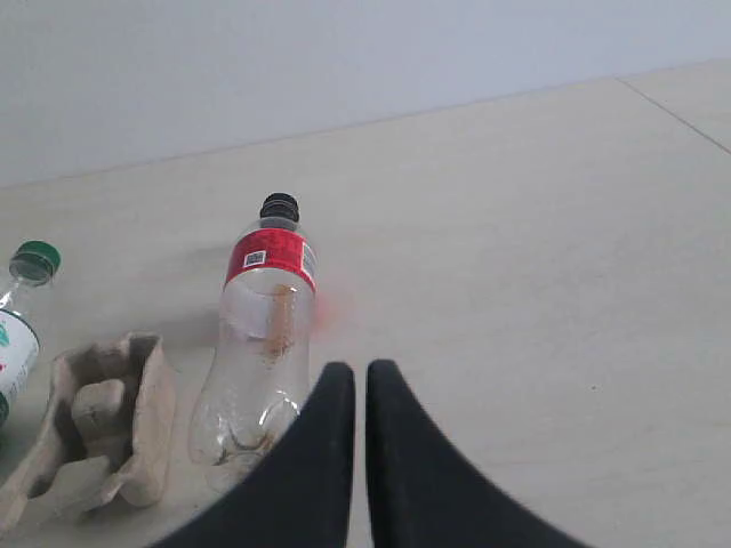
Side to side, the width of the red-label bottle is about 64 millimeters.
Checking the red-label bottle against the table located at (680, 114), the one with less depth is the red-label bottle.
